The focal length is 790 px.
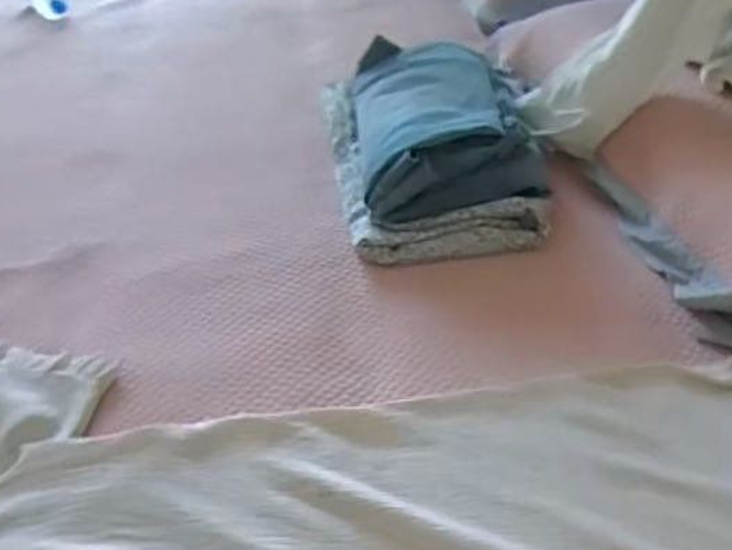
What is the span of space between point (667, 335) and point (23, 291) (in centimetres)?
60.4

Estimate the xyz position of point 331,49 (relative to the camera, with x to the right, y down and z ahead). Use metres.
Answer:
(-0.051, -0.333, 1.162)

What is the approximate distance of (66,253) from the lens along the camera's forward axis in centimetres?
81.6

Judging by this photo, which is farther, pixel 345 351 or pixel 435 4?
pixel 435 4

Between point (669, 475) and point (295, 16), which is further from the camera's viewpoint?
point (295, 16)

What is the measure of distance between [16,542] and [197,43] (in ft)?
2.908

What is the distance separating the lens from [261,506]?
1.823 ft

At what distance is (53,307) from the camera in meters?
0.752

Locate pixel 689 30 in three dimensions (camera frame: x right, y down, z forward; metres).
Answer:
(0.309, -0.234, 0.750)

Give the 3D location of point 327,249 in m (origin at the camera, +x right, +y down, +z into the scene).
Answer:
(-0.039, -0.026, 0.789)

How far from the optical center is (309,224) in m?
0.818

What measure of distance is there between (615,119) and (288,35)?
0.592m

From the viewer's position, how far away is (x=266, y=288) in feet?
2.481

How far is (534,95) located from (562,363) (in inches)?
13.82

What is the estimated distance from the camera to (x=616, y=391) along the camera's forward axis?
2.029 ft

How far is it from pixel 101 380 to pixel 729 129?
0.594 metres

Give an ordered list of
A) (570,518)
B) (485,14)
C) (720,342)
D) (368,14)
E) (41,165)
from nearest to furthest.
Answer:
(570,518)
(720,342)
(41,165)
(485,14)
(368,14)

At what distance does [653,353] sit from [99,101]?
0.843 m

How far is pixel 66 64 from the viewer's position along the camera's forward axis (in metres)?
1.228

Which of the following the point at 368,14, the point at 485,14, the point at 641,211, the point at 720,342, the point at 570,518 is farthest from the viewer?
the point at 368,14

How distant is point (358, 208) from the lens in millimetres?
823

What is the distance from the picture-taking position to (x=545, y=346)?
68.1 centimetres

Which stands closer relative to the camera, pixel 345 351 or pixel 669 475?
pixel 669 475
